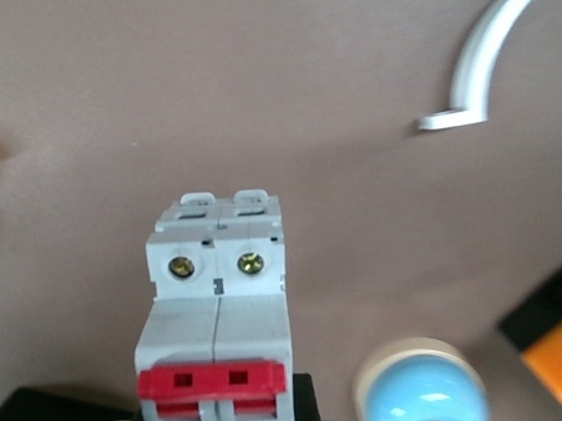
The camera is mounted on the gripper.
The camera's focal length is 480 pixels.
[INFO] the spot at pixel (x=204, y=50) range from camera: 0.22 m
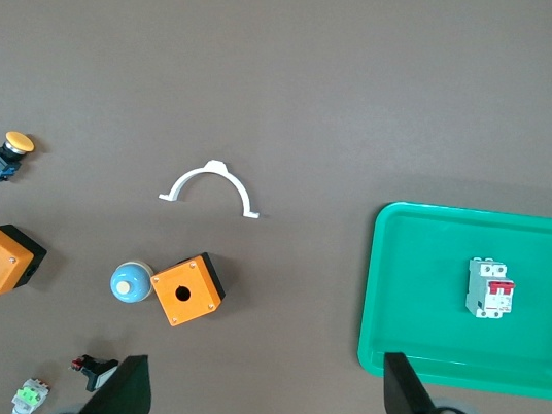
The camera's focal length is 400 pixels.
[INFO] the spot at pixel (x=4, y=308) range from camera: 0.67 m
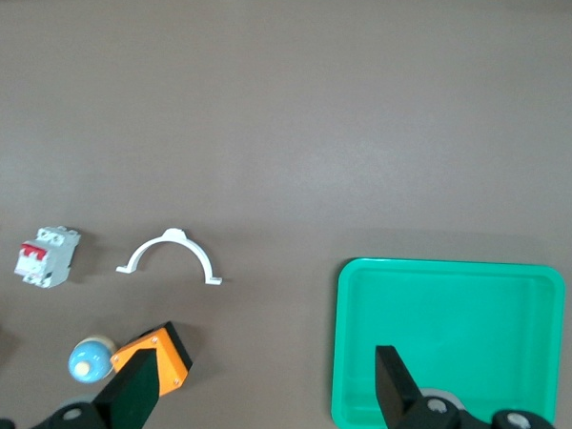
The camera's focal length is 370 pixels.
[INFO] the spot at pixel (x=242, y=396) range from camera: 0.56 m
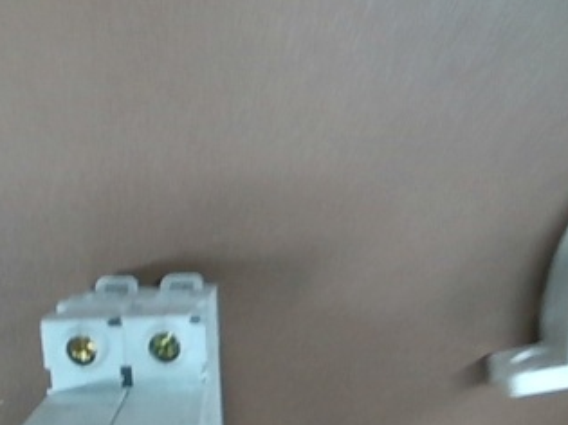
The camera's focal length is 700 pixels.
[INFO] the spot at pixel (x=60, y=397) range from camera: 0.14 m
